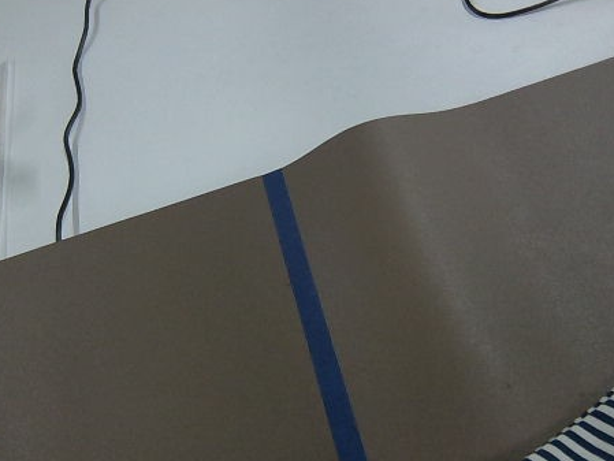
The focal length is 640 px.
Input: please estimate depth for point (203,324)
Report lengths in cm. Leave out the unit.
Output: 27.3
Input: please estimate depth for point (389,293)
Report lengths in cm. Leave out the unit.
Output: 26.2
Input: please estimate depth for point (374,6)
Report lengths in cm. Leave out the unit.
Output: 52.5
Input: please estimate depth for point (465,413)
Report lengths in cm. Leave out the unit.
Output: 22.9
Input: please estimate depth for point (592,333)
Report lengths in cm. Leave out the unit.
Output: 23.6
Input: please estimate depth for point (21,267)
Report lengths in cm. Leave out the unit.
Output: 31.2
